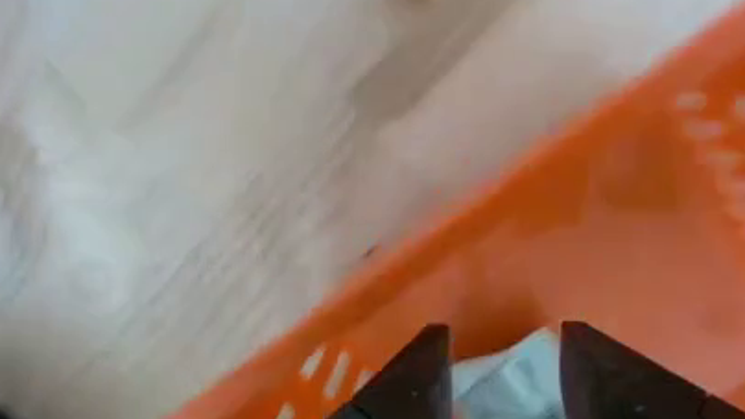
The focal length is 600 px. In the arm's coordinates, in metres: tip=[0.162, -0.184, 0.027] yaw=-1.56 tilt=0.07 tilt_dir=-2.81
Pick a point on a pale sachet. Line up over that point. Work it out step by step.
Pale sachet: pixel (506, 412)
Spot straight below the gripper: (486, 262)
Error right in the image ≈ 0.004 m
Error up in the image ≈ -0.025 m
Image right, in the arm's axes = (cos(yaw), sin(yaw)) = (cos(-1.56), sin(-1.56)) = (0.011, -1.000)
Image up, in the arm's axes = (-sin(yaw), cos(yaw)) = (1.000, 0.011)
Move = error right × image right + error up × image up = 0.004 × (0.011, -1.000) + (-0.025) × (1.000, 0.011) = (-0.025, -0.004) m
Target = tip + move = (0.162, -0.184) + (-0.025, -0.004) = (0.137, -0.188) m
Distance to move = √((-0.025)² + (-0.004)²) = 0.025 m
Already lined up (within 0.02 m)? 0.025 ≥ 0.02, so no
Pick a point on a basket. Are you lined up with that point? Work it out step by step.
Basket: pixel (738, 176)
Spot straight below the gripper: (486, 262)
Error right in the image ≈ 0.056 m
Error up in the image ≈ 0.021 m
Image right, in the arm's axes = (cos(yaw), sin(yaw)) = (cos(-1.56), sin(-1.56)) = (0.011, -1.000)
Image up, in the arm's axes = (-sin(yaw), cos(yaw)) = (1.000, 0.011)
Move = error right × image right + error up × image up = 0.056 × (0.011, -1.000) + 0.021 × (1.000, 0.011) = (0.022, -0.056) m
Target = tip + move = (0.162, -0.184) + (0.022, -0.056) = (0.184, -0.240) m
Distance to move = √(0.022² + (-0.056)²) = 0.060 m
Lined up (within 0.02 m)? 0.060 ≥ 0.02, so no
